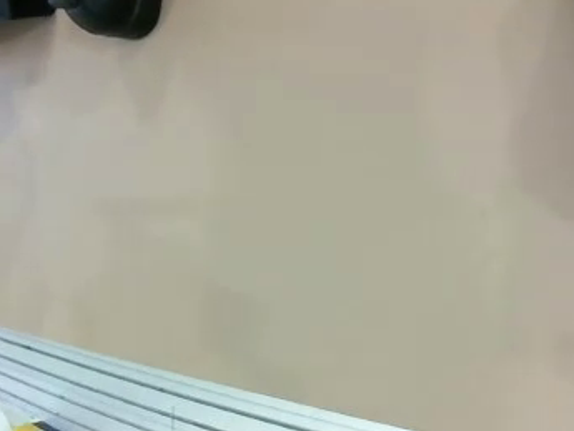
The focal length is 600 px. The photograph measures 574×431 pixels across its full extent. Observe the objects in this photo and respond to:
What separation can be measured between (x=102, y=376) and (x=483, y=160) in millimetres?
607

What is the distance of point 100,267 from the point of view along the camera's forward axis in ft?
1.910

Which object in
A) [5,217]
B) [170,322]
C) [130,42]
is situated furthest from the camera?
[5,217]

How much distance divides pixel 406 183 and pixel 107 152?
0.312 meters

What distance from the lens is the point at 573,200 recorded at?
0.352m

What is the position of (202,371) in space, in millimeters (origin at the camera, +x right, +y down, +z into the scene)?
(-73, 135, 508)

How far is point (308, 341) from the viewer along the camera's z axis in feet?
1.483

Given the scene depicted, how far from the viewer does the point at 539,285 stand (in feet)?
1.184

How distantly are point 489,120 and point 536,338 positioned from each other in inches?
5.65

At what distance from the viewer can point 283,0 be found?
472 millimetres

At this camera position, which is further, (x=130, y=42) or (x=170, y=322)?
(x=130, y=42)

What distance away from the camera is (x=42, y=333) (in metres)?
0.635

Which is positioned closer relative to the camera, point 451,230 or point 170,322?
point 451,230

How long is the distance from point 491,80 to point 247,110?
19.9 cm

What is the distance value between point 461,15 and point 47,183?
465 mm

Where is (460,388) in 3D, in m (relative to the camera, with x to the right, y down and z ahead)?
(0.119, 0.114, 0.387)

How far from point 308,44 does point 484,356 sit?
26.4cm

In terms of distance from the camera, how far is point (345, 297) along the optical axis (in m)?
0.436

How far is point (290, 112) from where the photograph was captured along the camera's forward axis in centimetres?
46.6

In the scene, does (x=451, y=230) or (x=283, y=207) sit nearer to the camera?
(x=451, y=230)

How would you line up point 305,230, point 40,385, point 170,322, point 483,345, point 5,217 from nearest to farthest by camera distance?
point 483,345
point 305,230
point 170,322
point 5,217
point 40,385

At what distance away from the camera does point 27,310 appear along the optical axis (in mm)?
651

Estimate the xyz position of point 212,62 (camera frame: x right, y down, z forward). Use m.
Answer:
(-0.063, -0.133, 0.510)
